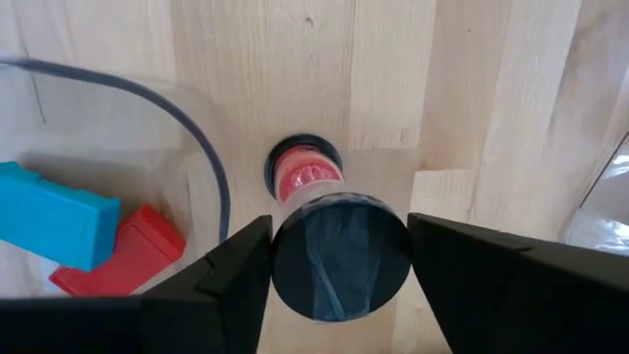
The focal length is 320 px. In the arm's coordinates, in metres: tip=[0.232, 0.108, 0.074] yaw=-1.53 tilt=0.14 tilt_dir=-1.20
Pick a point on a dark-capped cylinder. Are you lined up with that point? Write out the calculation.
Dark-capped cylinder: at (340, 258)
Spot straight below the gripper: (344, 231)
Gap right in the image: about -0.004 m
Gap up in the image: about -0.001 m
Image right, in the arm's axes = (cos(yaw), sin(yaw)) = (cos(-1.53), sin(-1.53)) = (0.041, -0.999)
Image up, in the arm's axes = (-sin(yaw), cos(yaw)) = (0.999, 0.041)
Move = gap right * image right + gap up * image up = -0.004 * (0.041, -0.999) + (-0.001) * (0.999, 0.041) = (-0.001, 0.004) m
New position = tip + move = (0.232, 0.108) + (-0.001, 0.004) = (0.231, 0.112) m
Distance to move = sqrt((-0.001)^2 + 0.004^2) = 0.004 m
Lined up (within 0.02 m)? 0.004 < 0.02, so yes
